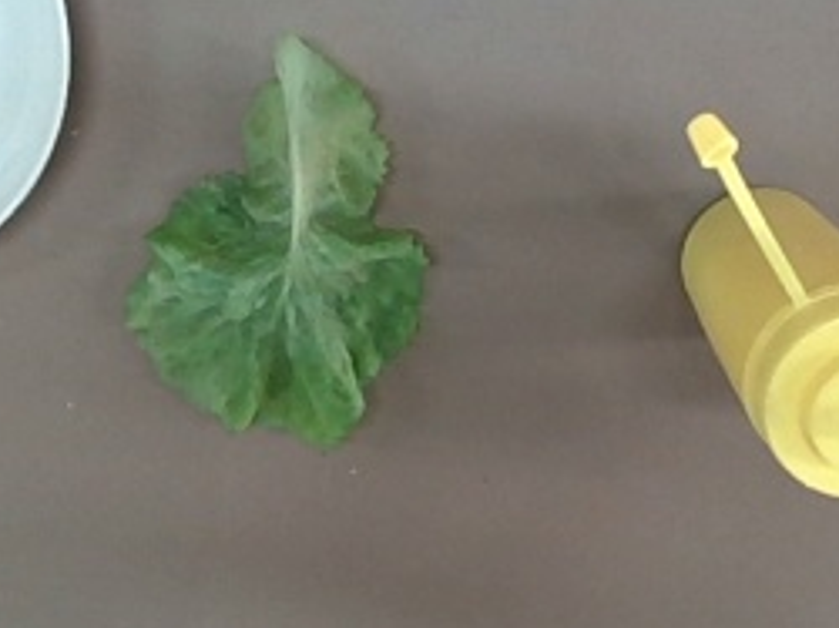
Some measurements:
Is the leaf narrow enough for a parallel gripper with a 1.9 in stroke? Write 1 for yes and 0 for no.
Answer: 0
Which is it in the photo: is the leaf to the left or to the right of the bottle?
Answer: left
